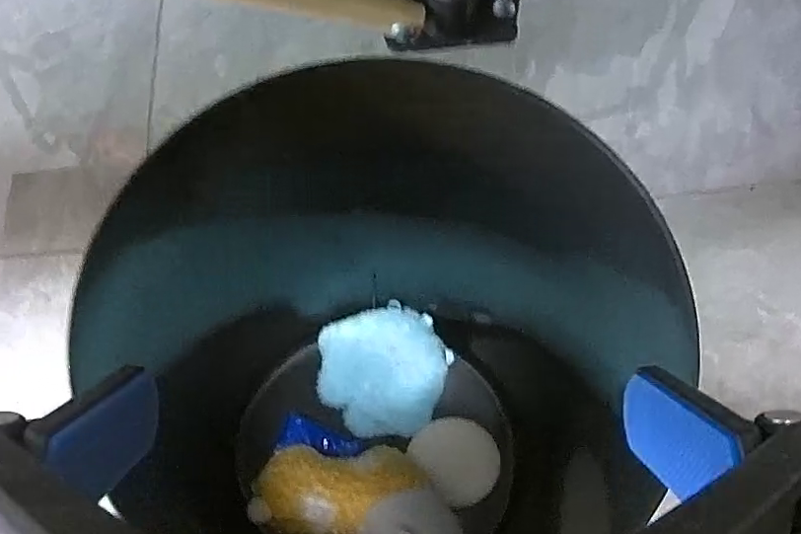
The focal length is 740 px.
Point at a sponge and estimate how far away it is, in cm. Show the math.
Location: (384, 359)
Endpoints: (320, 369), (446, 369)
Apparent span = 446 − 320 = 126 px
Physical span ≈ 8.3 cm
Distance = focal length × physical span ÷ apparent span = 740 × 8.3 ÷ 126 = 48.7 cm
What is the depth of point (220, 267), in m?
0.347
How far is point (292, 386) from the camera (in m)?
0.497
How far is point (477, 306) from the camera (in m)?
0.436
